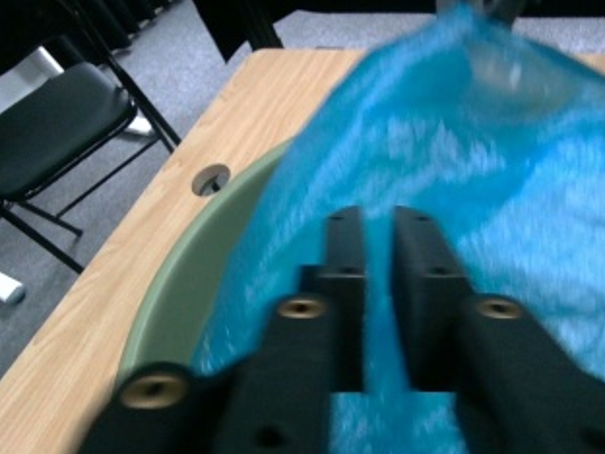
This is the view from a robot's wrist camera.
- camera depth of pixel (101, 109): 41.2 in
- pixel (61, 239) distance from viewpoint: 60.0 in
- Euclidean pixel (101, 109)–pixel (167, 80): 37.9 in
- shallower of pixel (123, 78) and pixel (167, 80): pixel (123, 78)
- pixel (538, 414) or pixel (95, 165) farther away: pixel (95, 165)
- camera range to pixel (99, 321): 17.2 in
- distance between pixel (95, 165) and pixel (538, 414): 72.7 in
